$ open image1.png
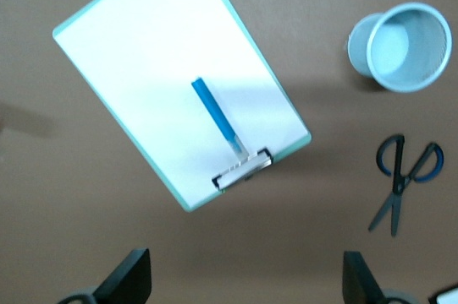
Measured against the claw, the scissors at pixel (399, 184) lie right.
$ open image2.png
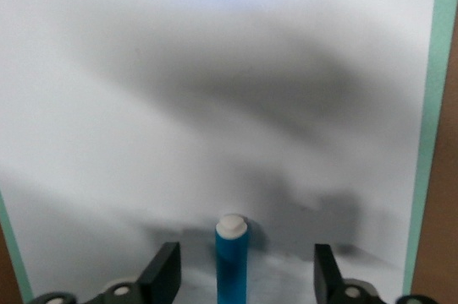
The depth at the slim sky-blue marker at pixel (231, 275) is 16.2 cm.
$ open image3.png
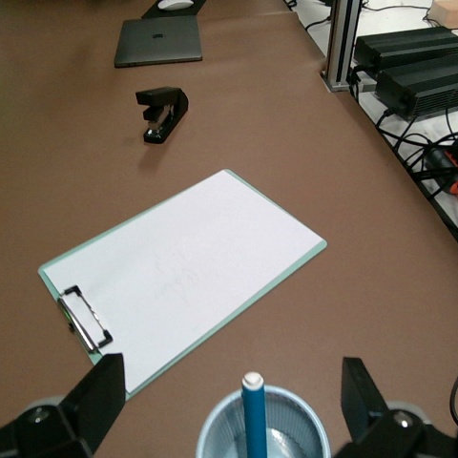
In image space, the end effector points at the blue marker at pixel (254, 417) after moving down.
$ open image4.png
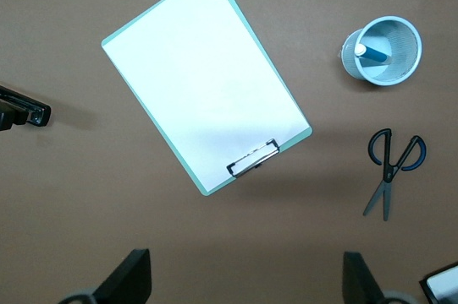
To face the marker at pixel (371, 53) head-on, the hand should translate 15.1 cm right and 14.6 cm up.
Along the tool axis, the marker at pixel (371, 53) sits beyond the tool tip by 30.1 cm.
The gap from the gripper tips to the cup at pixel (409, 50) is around 40.1 cm.
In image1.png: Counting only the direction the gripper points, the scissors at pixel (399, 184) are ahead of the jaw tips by 32.0 cm.
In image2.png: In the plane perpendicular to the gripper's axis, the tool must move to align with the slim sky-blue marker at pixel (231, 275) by 0.9 cm left and 0.7 cm down.
